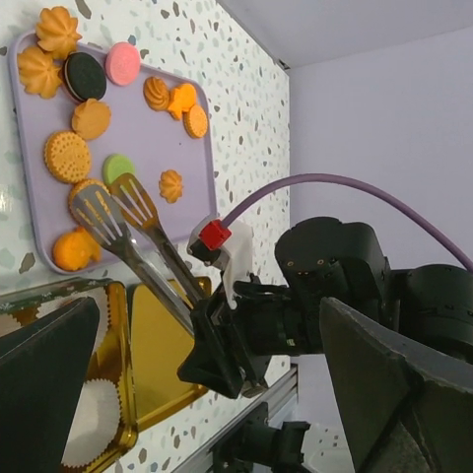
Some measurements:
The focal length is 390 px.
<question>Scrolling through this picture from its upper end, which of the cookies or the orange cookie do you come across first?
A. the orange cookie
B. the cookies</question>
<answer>B. the cookies</answer>
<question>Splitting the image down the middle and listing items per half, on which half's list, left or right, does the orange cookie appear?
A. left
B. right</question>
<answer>A. left</answer>
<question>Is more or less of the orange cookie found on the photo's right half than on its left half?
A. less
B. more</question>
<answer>A. less</answer>
